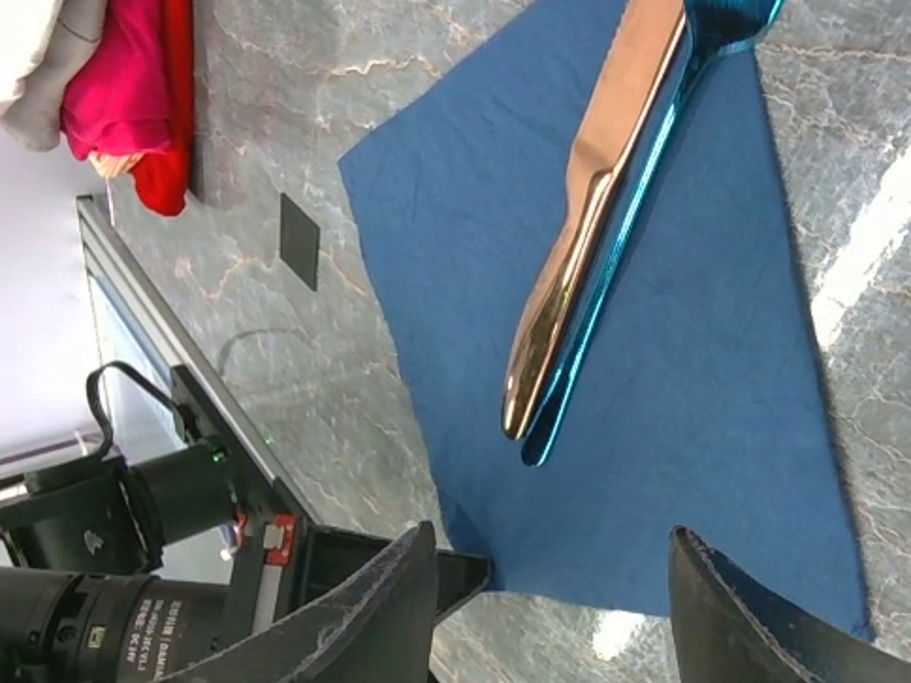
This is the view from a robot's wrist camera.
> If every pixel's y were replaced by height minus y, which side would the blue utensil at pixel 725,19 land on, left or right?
right
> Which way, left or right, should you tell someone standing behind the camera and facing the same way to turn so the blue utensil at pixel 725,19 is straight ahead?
right
